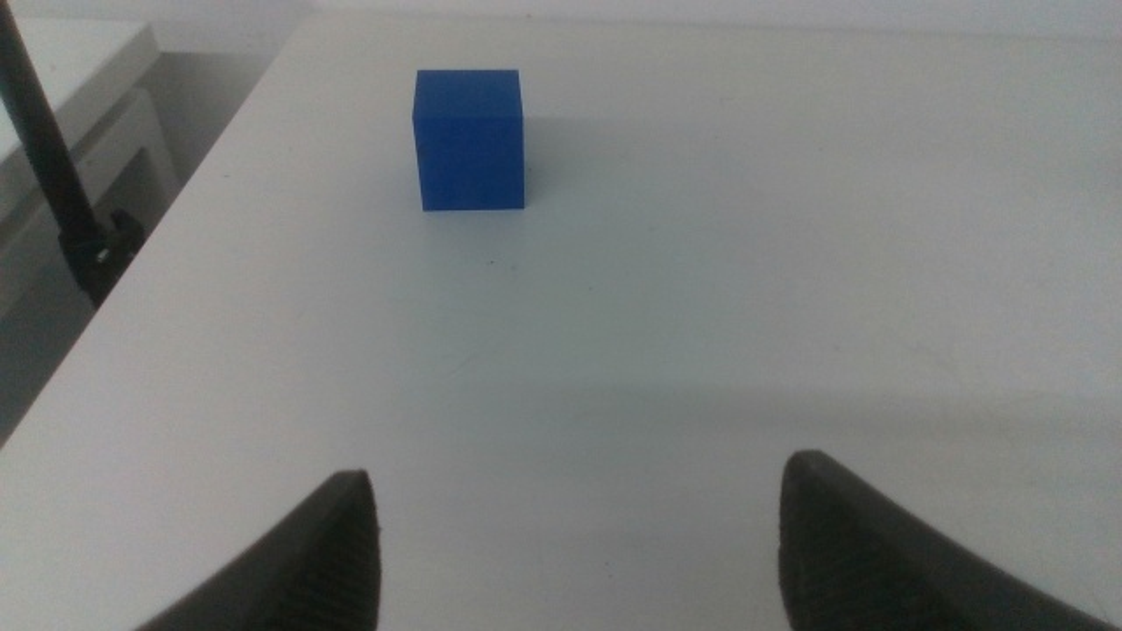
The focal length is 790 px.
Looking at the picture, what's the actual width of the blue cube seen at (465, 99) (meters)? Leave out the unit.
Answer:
0.05
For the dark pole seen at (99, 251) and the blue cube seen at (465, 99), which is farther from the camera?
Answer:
dark pole
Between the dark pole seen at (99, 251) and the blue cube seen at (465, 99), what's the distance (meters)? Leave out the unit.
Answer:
0.24
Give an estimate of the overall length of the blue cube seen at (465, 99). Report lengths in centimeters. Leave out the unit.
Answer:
7
